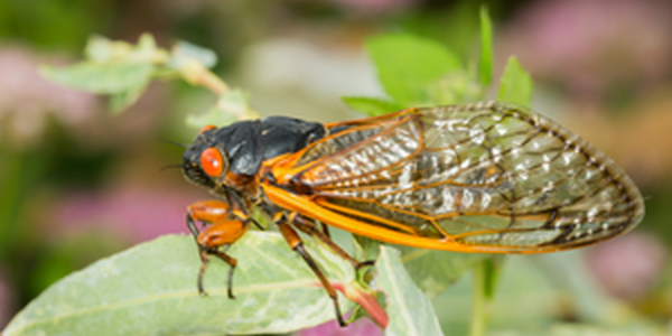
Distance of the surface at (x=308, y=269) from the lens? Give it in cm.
The depth of the surface at (x=308, y=269) is 6.6 cm.
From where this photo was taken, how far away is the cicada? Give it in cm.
Looking through the camera, the cicada is about 7.4 cm away.
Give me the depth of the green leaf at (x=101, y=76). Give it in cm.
The photo places the green leaf at (x=101, y=76) at a depth of 8.8 cm.
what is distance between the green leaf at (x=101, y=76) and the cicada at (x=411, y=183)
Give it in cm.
Going straight from the green leaf at (x=101, y=76) to the cicada at (x=411, y=183) covers 3.4 cm.
